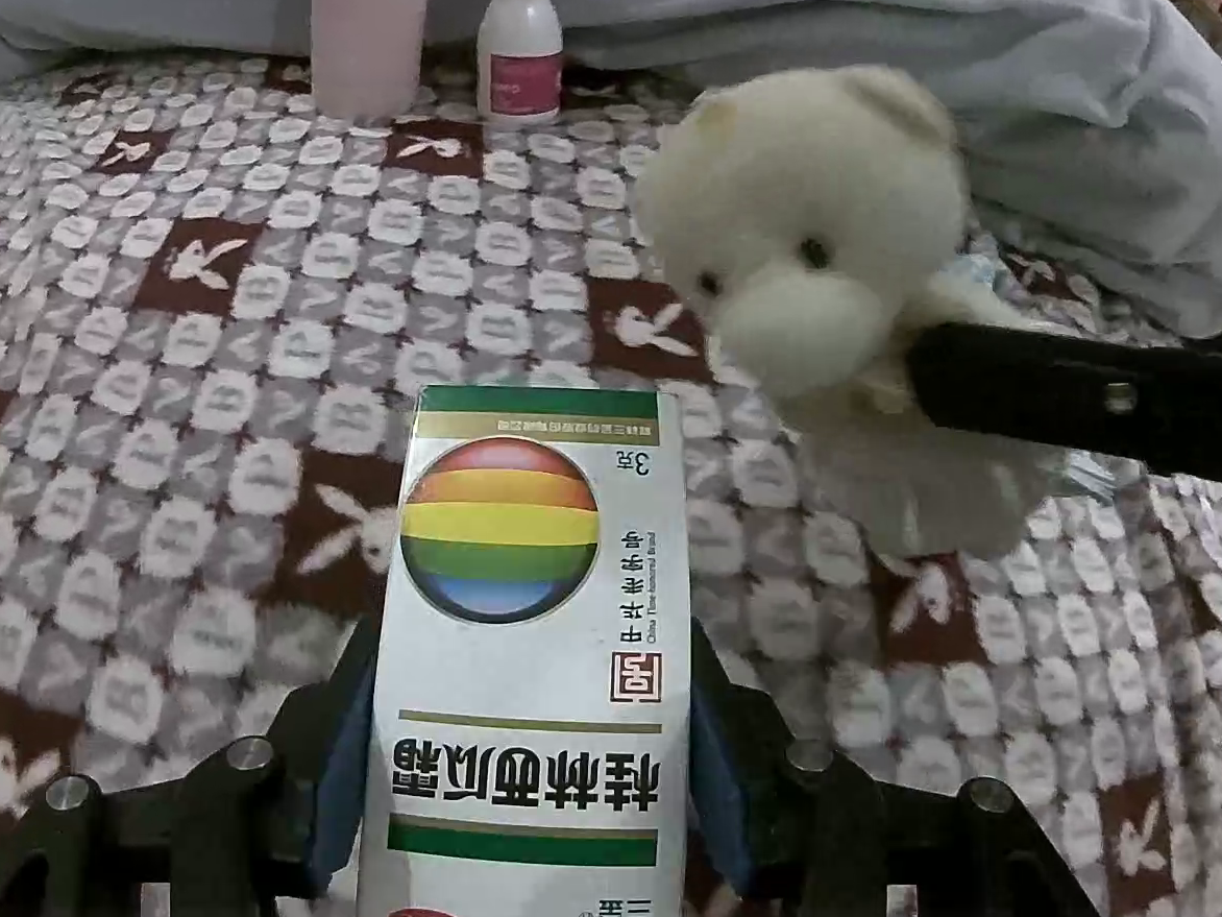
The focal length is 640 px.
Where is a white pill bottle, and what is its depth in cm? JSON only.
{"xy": [522, 40], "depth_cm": 29.4}
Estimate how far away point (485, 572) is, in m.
0.102
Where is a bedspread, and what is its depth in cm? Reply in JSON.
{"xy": [121, 426], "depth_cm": 20.3}
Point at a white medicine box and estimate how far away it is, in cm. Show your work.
Location: (528, 686)
Endpoints: (375, 679), (690, 690)
Size in pixels = √((690 − 375)² + (690 − 679)²) = 315 px
Actual size ≈ 4.9 cm
Depth = focal length × actual size / size in pixels = 640 × 4.9 / 315 = 10.0 cm
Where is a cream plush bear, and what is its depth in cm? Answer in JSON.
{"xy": [820, 248], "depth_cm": 8.6}
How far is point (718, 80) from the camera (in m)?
0.324
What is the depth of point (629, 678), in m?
0.095
